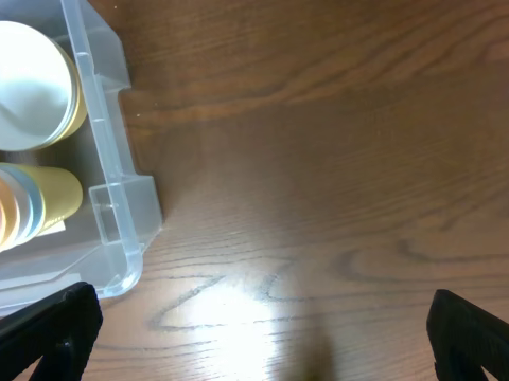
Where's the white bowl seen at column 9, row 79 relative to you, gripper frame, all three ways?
Left by 25.3 centimeters, up by 2.9 centimeters, forward by 28.3 centimeters
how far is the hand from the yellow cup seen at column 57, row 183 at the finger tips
~32.6 centimeters
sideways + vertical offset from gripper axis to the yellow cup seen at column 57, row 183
Left by 20.5 centimeters, down by 6.7 centimeters
